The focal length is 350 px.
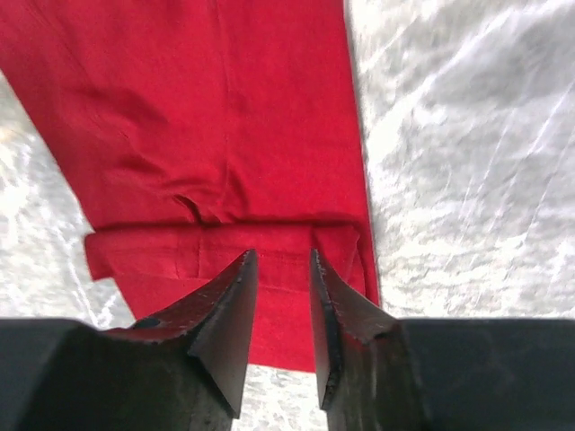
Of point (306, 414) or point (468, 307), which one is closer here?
point (468, 307)

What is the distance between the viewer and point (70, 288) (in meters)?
0.416

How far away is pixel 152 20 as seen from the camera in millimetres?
208

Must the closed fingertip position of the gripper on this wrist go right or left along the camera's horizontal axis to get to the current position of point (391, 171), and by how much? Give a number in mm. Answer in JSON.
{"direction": "right", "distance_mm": 65}

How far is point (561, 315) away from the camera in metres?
0.230

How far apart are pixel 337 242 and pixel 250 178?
7.4cm

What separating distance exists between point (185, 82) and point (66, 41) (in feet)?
0.305

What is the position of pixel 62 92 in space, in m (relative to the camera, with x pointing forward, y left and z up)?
(0.261, 0.173, 0.090)

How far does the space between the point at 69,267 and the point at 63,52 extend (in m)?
0.246

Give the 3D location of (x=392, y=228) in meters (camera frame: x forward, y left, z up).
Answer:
(0.237, -0.065, -0.010)

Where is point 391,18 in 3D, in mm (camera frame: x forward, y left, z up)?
(176, -48, 98)

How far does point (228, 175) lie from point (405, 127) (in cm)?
12.2

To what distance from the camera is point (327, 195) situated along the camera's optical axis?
23.2 cm

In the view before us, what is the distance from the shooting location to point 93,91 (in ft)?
0.819

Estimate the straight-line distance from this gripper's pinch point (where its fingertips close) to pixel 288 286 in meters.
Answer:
0.106

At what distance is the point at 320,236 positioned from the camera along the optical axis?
0.235 metres

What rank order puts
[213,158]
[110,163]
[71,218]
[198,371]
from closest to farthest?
[198,371]
[213,158]
[110,163]
[71,218]

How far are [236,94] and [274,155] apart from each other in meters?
0.044

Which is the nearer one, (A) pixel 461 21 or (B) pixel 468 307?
(A) pixel 461 21

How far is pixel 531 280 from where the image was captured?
0.225m

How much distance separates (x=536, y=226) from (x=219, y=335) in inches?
8.09

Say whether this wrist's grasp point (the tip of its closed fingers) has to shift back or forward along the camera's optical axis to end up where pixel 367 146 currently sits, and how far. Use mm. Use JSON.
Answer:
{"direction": "forward", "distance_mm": 65}

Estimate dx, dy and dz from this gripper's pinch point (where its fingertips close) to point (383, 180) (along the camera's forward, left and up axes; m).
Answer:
(0.073, -0.061, 0.040)

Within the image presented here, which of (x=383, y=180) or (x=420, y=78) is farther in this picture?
(x=383, y=180)

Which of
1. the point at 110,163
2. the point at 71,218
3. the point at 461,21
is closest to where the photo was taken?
the point at 461,21

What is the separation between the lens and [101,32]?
0.223 metres

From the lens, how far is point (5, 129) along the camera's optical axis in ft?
1.014
